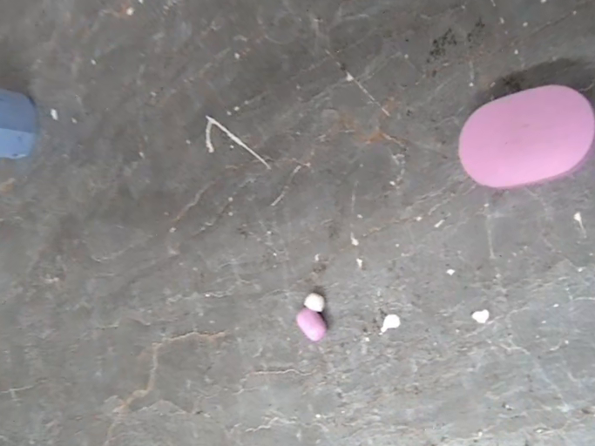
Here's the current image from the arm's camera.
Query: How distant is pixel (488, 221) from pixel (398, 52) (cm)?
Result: 10.6 centimetres.
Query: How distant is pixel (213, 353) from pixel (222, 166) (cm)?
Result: 13.0 centimetres.
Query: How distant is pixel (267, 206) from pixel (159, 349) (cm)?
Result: 15.1 centimetres.
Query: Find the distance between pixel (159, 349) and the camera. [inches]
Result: 18.2 inches.
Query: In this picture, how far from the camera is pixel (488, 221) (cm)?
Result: 32.6 centimetres.
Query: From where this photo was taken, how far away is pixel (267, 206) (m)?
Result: 0.406 metres.
